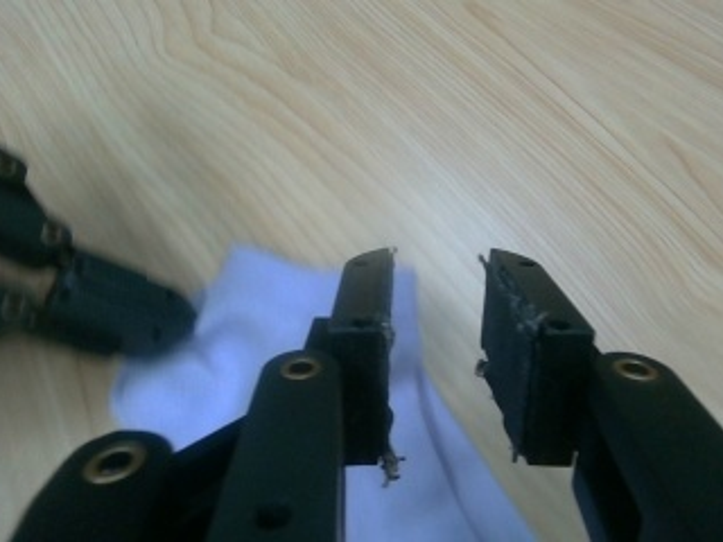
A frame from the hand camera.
Prompt: What's the depth of the sock at x=254, y=348 in this frame?
Response: 16.3 centimetres.

Prompt: What is the true 3D distance from the sock at x=254, y=348 to the surface at x=649, y=493?
Response: 13.1 centimetres.

Prompt: In this picture, how far from the camera is the surface at x=448, y=32?
Response: 23.0 centimetres.

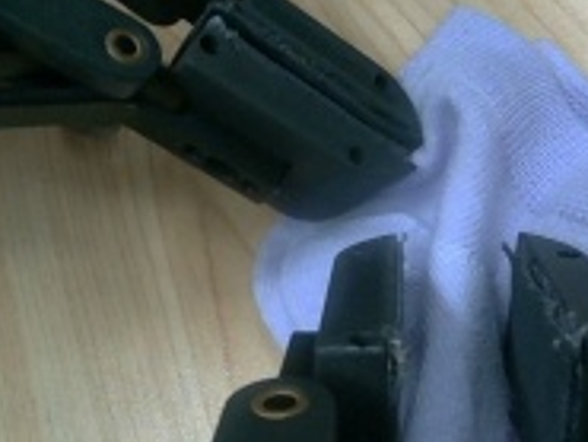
Prompt: What's the depth of the surface at x=20, y=36 in this frame?
Response: 9.2 centimetres.

Prompt: What is the true 3D distance from the surface at x=20, y=36 to the surface at x=363, y=217?
Response: 5.2 centimetres.

Prompt: In this picture, how far from the camera is the surface at x=443, y=255?
Response: 9.2 centimetres.

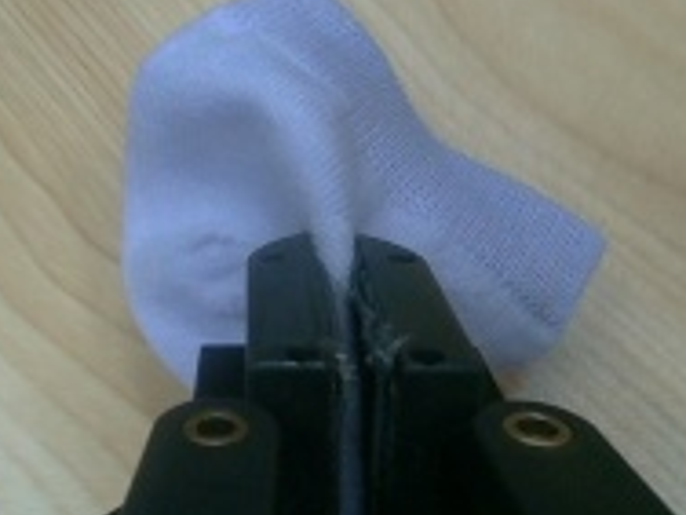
Prompt: What's the depth of the small lavender sock at x=337, y=180 in this frame?
Response: 10.8 centimetres.

Prompt: What is the true 3D distance from the surface at x=428, y=235 to the small lavender sock at x=337, y=180?
Response: 1.9 centimetres.

Prompt: In this picture, how far from the camera is the surface at x=151, y=370?
Response: 13.9 centimetres.

